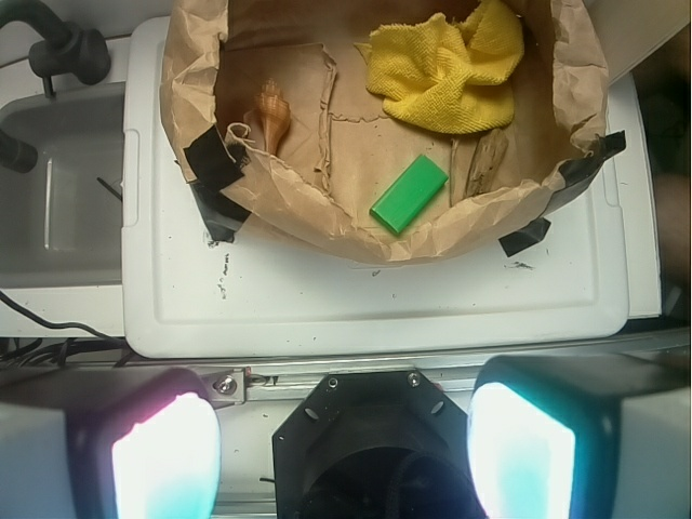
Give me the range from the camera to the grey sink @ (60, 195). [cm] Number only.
29.4
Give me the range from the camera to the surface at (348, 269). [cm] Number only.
28.5
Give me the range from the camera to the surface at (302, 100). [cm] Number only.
29.3
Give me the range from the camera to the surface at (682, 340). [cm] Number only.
27.9
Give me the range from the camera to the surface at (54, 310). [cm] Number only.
28.7
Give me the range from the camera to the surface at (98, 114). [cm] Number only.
29.8
